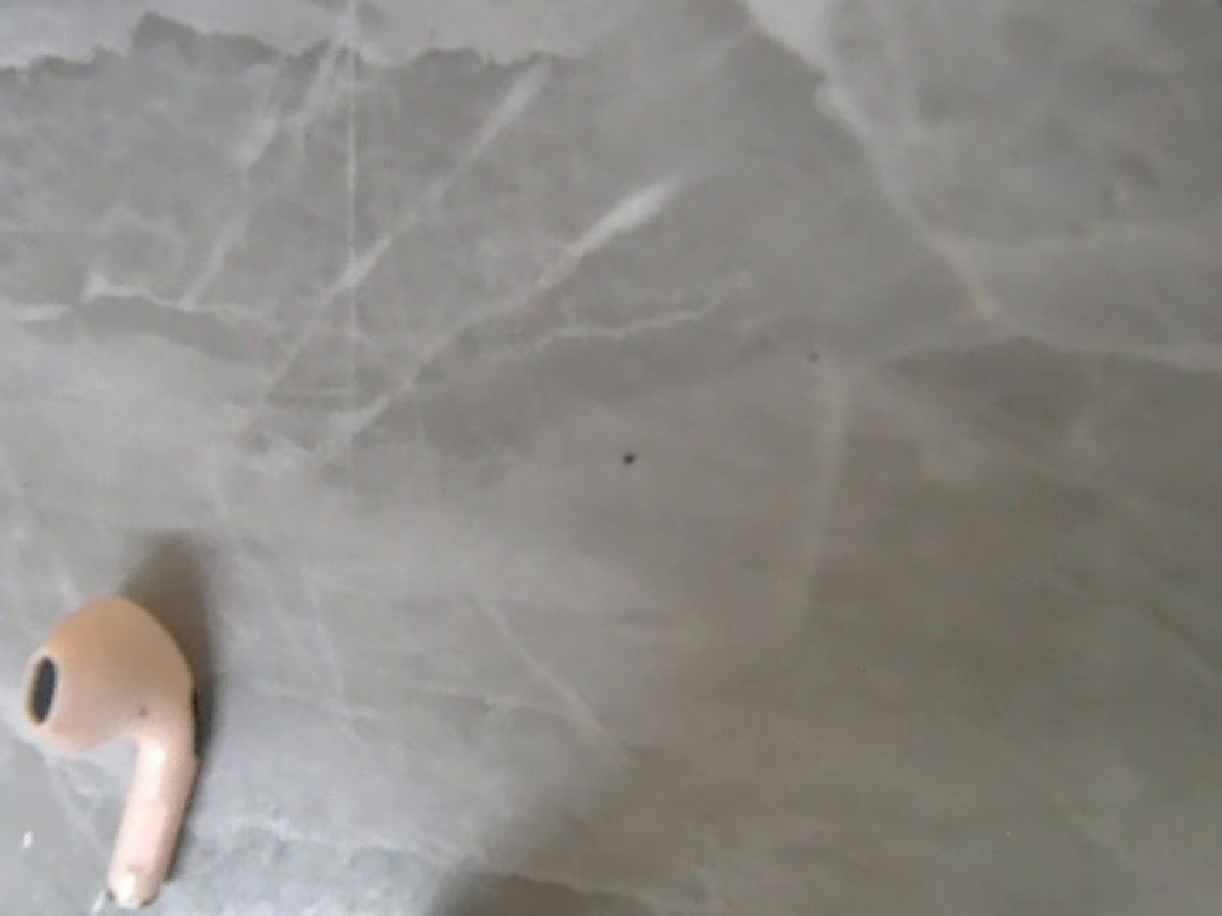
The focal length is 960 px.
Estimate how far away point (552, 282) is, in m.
0.095
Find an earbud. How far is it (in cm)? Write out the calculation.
Position in the image: (112, 678)
Endpoints: (72, 615), (178, 840)
Apparent span = √((178 - 72)² + (840 - 615)²) = 249 px
Real span ≈ 2.7 cm
Depth = focal length × real span / apparent span = 960 × 2.7 / 249 = 10.4 cm
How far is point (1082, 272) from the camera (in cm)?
8.6
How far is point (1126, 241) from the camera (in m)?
0.085
